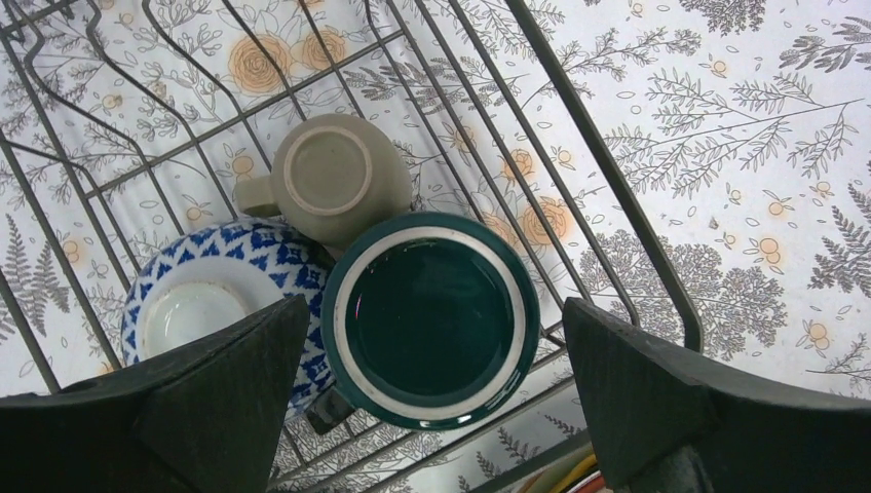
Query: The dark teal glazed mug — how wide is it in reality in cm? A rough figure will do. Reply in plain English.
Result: The dark teal glazed mug: about 8 centimeters.
